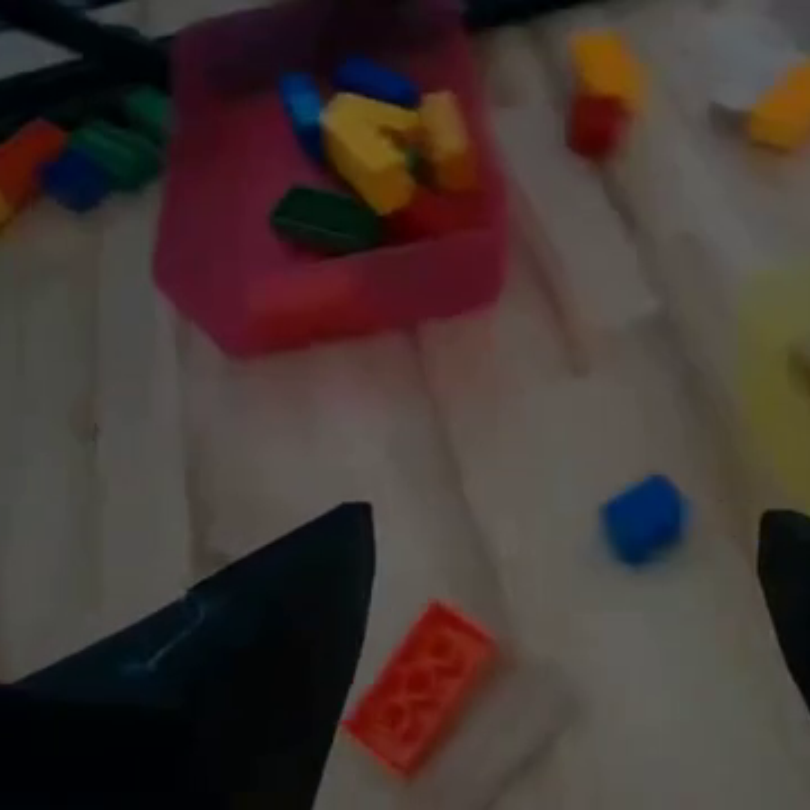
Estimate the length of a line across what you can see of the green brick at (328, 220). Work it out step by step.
True size: about 3.5 cm
Edges: (319, 248), (337, 194)
Apparent size = sqrt((337 - 319)^2 + (248 - 194)^2) = 57 px
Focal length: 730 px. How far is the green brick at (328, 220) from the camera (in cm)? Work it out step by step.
Depth = focal length * true size / apparent size = 730 * 3.5 / 57 = 44.8 cm
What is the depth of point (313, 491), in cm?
36.8
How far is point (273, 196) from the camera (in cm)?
48.4
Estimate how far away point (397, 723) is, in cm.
28.8
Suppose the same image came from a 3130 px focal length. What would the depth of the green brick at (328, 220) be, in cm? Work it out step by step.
Depth = focal length * true size / apparent size = 3130 * 3.5 / 57 = 192.2 cm
